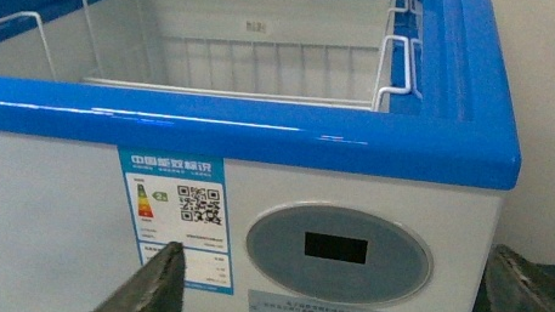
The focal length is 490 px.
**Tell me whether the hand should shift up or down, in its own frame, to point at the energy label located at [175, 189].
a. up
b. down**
b

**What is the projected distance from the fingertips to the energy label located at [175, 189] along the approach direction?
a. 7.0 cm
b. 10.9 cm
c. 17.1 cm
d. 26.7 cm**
c

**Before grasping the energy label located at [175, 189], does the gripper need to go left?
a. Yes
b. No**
a

